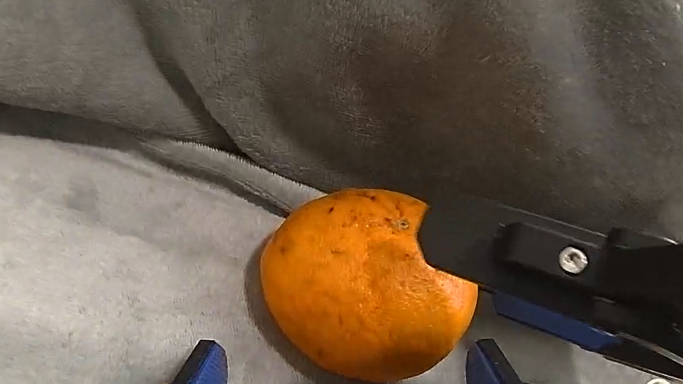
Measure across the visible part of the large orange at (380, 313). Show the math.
True span ≈ 6.6 cm
Edge pixels: (311, 201), (419, 375)
Span in the image = √((419 − 311)² + (375 − 201)²) = 205 px
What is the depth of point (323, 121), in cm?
15.2
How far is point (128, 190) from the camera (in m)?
0.141
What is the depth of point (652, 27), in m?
0.098
